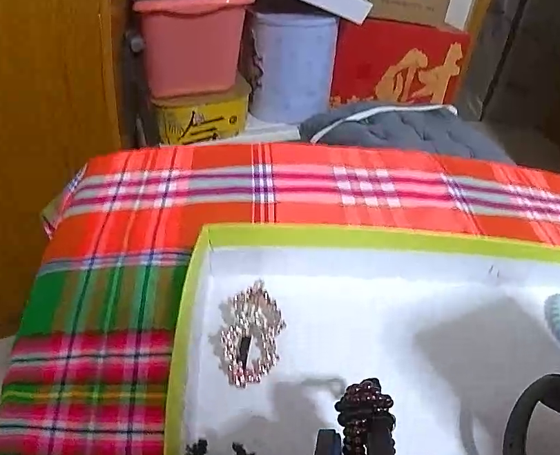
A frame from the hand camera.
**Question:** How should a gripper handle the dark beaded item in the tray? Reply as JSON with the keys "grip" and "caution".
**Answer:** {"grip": "close gently around the bundle of beads", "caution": "avoid pulling hard on the beads, as the string could snap"}

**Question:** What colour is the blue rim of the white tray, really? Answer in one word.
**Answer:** Green

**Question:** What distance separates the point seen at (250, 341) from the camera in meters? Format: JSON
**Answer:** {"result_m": 0.183}

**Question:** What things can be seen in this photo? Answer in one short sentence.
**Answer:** A white tray with a green rim holds beaded items on a plaid cloth, with a grey cushion, boxes and tubs behind it.

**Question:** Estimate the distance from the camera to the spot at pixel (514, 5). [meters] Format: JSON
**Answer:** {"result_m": 1.375}

